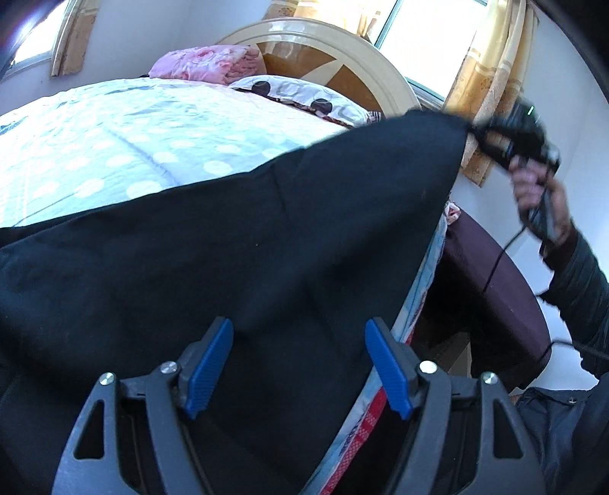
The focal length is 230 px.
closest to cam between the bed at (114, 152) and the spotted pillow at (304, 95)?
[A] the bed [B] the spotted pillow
A
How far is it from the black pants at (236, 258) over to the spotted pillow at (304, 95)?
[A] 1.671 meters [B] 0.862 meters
B
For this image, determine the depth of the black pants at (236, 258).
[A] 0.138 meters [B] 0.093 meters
A
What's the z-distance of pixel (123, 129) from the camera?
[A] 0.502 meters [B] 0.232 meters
B
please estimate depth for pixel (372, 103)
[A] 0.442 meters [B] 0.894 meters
B
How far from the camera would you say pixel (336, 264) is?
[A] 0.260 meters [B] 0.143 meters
B
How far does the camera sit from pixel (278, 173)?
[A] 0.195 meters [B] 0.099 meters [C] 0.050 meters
A
